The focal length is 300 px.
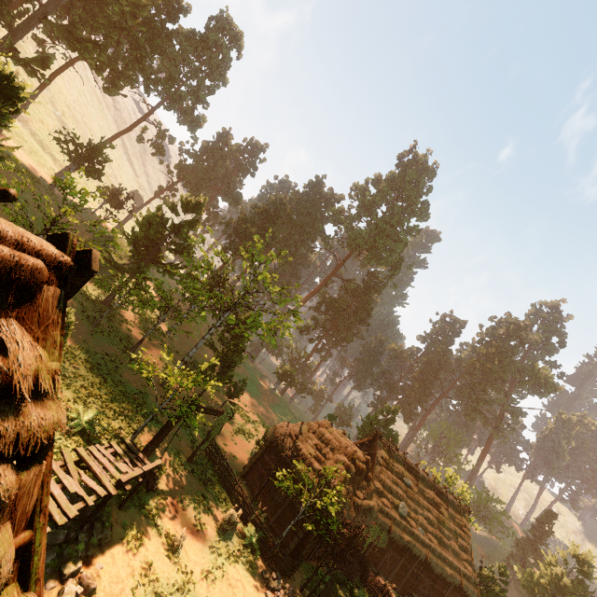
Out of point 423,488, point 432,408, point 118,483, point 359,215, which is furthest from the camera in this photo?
point 432,408

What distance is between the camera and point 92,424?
13.2 metres

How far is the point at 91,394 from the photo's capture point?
1532cm

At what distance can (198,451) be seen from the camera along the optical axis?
17.4 m

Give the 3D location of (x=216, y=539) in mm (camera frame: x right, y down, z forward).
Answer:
(-3721, 10994, 13609)

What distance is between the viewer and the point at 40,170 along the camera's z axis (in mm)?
33312

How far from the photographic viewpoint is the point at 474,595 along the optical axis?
2334 cm

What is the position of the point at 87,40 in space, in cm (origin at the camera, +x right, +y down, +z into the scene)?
(-1839, -2245, 2598)

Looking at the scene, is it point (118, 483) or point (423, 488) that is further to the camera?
point (423, 488)

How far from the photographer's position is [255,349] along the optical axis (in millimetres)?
54906

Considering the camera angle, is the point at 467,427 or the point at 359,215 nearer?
the point at 359,215

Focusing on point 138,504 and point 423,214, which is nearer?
point 138,504

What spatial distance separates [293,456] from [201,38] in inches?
1817

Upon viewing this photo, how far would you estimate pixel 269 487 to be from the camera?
63.5 ft

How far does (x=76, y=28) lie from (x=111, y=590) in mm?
38098

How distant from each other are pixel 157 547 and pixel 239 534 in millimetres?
5319

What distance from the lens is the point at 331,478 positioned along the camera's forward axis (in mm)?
17531

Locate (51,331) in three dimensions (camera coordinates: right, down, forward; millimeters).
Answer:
(-3187, 428, 3855)

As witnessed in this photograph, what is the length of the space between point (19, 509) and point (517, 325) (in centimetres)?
7697

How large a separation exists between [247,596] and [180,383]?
29.6 ft

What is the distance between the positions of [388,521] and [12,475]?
25453 millimetres

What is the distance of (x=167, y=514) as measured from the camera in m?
12.9

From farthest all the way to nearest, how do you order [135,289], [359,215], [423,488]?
[359,215] > [423,488] > [135,289]
